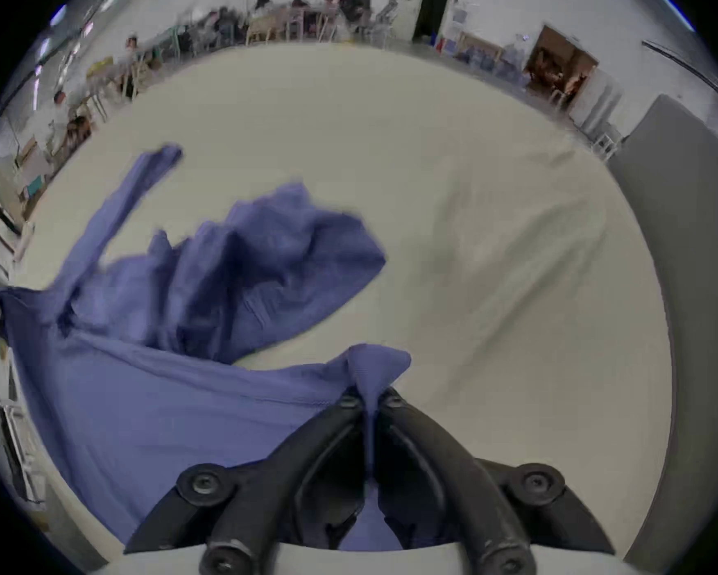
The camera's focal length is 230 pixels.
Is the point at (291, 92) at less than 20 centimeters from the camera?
No.
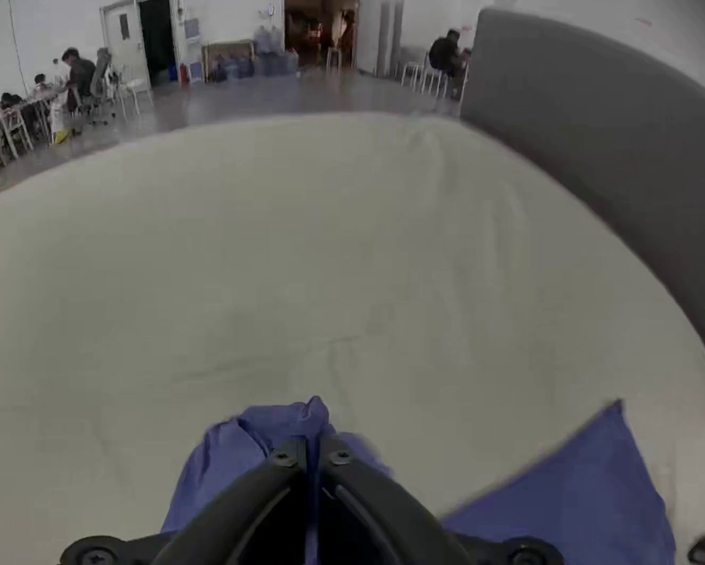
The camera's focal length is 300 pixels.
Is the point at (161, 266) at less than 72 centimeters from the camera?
Yes.
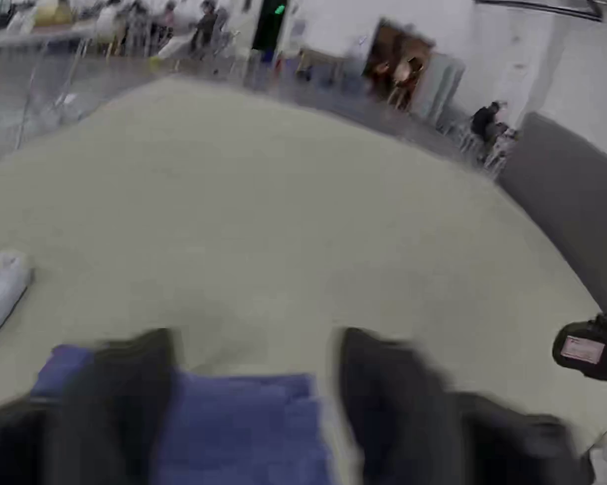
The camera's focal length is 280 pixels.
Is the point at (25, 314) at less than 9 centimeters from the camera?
No.
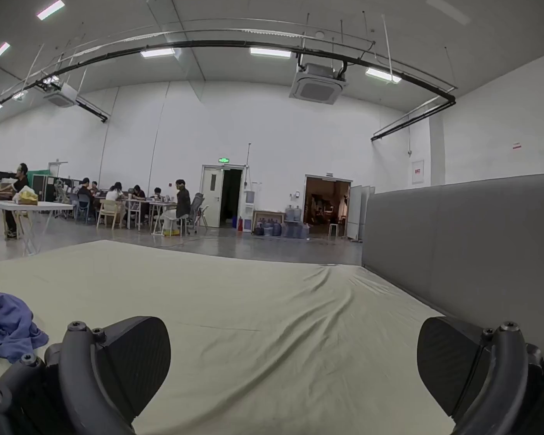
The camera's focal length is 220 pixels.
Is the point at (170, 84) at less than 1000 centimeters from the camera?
Yes.
